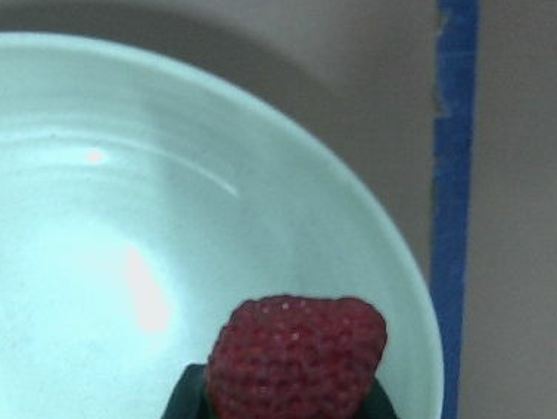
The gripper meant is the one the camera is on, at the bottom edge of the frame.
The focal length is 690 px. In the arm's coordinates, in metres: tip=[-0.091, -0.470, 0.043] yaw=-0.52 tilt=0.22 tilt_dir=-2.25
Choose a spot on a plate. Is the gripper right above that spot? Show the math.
Plate: pixel (5, 227)
Where the gripper would land: (275, 406)
Gap right in the image ≈ -0.073 m
Gap up in the image ≈ 0.027 m
Image right, in the arm's axes = (cos(yaw), sin(yaw)) = (cos(-0.52), sin(-0.52)) = (0.868, -0.497)
Image up, in the arm's axes = (-sin(yaw), cos(yaw)) = (0.497, 0.868)
Move = gap right · image right + gap up · image up = -0.073 · (0.868, -0.497) + 0.027 · (0.497, 0.868) = (-0.050, 0.060) m
Goal = tip + move = (-0.091, -0.470) + (-0.050, 0.060) = (-0.141, -0.410) m
Distance to move = √((-0.050)² + 0.060²) = 0.078 m
Lined up (within 0.02 m)? 0.078 ≥ 0.02, so no
